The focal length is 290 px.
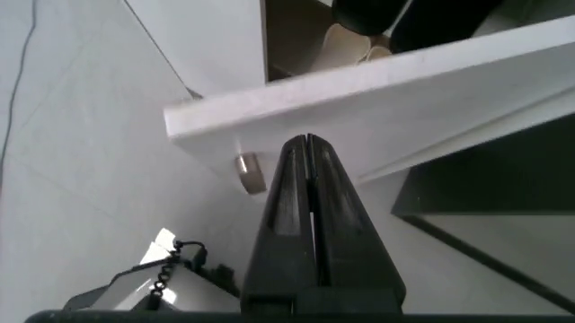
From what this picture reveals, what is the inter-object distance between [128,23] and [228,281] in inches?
37.50

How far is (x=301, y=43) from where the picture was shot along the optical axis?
62.6 centimetres

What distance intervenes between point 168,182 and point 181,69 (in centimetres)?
38.4

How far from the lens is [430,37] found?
35.8cm

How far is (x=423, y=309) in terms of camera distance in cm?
89.2

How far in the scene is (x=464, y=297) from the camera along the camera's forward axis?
89.0 centimetres

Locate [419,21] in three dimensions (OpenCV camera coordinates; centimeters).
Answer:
(16.6, -17.4, 36.1)

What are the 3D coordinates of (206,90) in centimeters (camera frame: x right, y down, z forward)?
(-23.2, -21.1, 86.6)

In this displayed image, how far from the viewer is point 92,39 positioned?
102.8 cm

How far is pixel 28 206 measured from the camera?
3.173 feet

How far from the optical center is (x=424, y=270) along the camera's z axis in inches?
35.54

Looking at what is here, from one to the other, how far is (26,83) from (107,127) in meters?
0.34

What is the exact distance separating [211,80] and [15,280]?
3.017 ft

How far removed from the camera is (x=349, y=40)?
60.9cm

